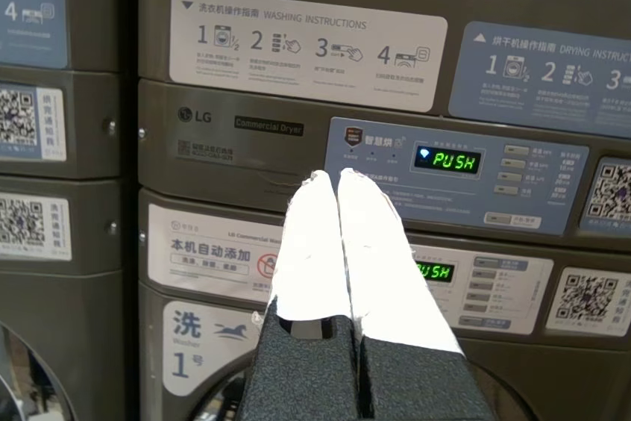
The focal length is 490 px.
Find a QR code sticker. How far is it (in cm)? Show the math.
Position in the image: (620, 196)
Endpoints: (619, 220), (626, 165)
Span in pixels = √((626 − 619)² + (220 − 165)²) = 55 px
Actual span ≈ 6.4 cm
Depth = focal length × actual span ÷ span in pixels = 490 × 6.4 ÷ 55 = 57.0 cm
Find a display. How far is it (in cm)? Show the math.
Position in the image: (438, 159)
Endpoints: (414, 156), (479, 163)
Span in pixels = √((479 − 414)² + (163 − 156)²) = 65 px
Actual span ≈ 7.1 cm
Depth = focal length × actual span ÷ span in pixels = 490 × 7.1 ÷ 65 = 53.5 cm
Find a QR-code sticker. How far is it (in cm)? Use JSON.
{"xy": [597, 297], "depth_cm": 59.6}
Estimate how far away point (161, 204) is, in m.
0.592
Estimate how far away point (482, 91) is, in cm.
50.3
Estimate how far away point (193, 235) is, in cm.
59.5
